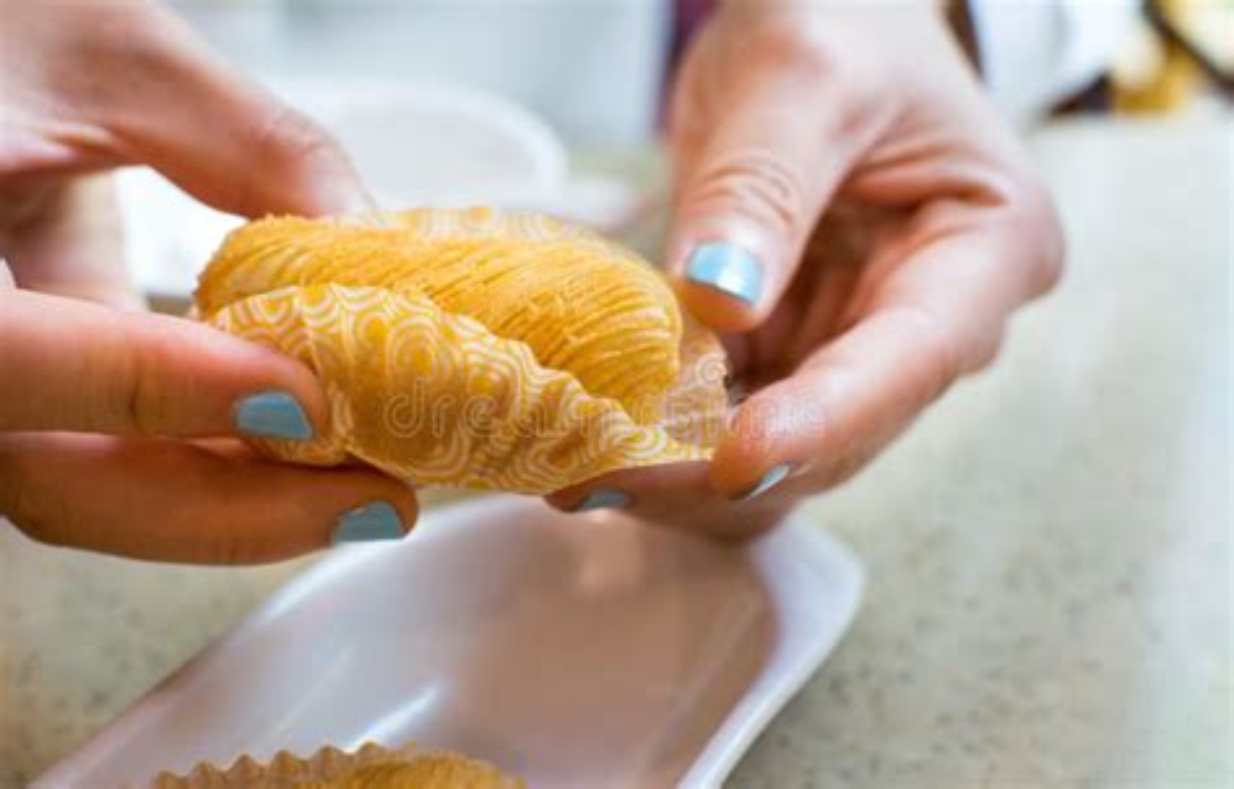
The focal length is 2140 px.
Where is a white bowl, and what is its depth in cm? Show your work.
Position in the image: (386, 160)
Endpoints: (126, 227), (542, 123)
Apparent size = √((542 - 126)² + (227 - 123)²) = 429 px
Actual size ≈ 11.5 cm
Distance = focal length × actual size / apparent size = 2140 × 11.5 / 429 = 57.4 cm
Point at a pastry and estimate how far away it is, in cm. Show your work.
Position in the image: (472, 345)
Endpoints: (201, 282), (722, 402)
Apparent size = √((722 - 201)² + (402 - 282)²) = 535 px
Actual size ≈ 8.3 cm
Distance = focal length × actual size / apparent size = 2140 × 8.3 / 535 = 33.2 cm
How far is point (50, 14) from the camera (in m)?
0.39
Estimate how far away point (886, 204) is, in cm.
44.1
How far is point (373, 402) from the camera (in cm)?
32.6
